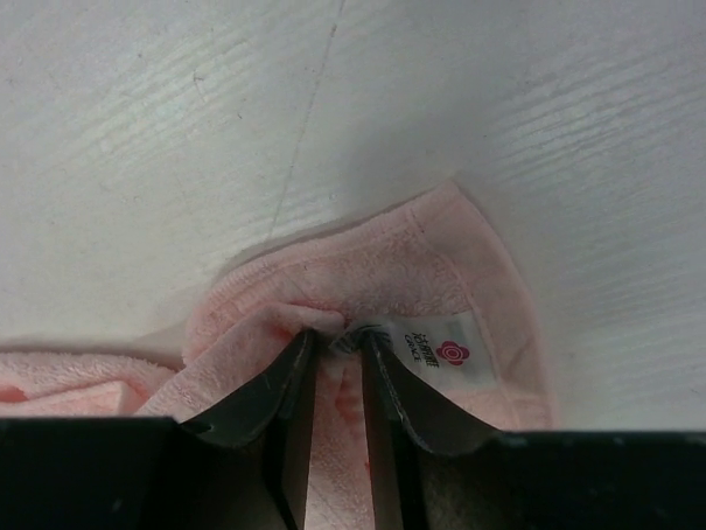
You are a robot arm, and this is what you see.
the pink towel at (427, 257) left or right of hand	Right
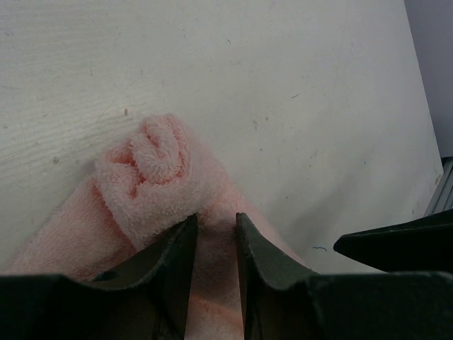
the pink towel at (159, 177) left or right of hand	Left
